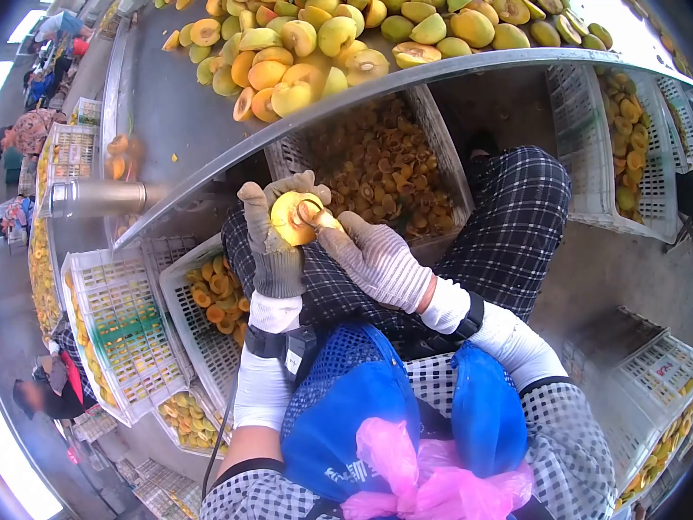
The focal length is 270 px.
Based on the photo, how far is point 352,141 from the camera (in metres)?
0.690

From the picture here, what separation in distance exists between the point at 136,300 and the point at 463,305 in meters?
0.852

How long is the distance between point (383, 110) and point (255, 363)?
70.1 centimetres

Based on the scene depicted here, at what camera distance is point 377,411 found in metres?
0.192

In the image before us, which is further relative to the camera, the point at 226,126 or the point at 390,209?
the point at 390,209

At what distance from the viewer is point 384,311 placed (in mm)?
410

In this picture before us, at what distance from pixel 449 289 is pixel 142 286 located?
2.719ft

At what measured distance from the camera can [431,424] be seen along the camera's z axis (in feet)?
0.627

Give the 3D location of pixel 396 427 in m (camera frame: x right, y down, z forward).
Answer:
(0.034, 0.110, 0.149)

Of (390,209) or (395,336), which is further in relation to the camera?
(390,209)

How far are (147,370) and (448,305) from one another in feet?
2.606

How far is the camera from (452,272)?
353mm

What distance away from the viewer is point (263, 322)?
296 millimetres

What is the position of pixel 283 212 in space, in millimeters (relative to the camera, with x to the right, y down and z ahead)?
(-69, -53, 283)

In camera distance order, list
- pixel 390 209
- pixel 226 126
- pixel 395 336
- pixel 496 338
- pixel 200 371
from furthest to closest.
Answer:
pixel 200 371 → pixel 390 209 → pixel 226 126 → pixel 395 336 → pixel 496 338

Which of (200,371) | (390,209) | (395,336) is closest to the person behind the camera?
(395,336)

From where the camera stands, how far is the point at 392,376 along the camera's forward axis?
0.229 metres

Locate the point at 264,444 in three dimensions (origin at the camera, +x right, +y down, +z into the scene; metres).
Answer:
(-0.093, 0.212, 0.241)

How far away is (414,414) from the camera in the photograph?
0.187 m

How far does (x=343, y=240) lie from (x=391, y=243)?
0.169ft

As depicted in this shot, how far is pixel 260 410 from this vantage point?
0.299m

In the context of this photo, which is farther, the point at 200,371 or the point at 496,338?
the point at 200,371

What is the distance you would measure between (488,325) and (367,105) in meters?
0.673
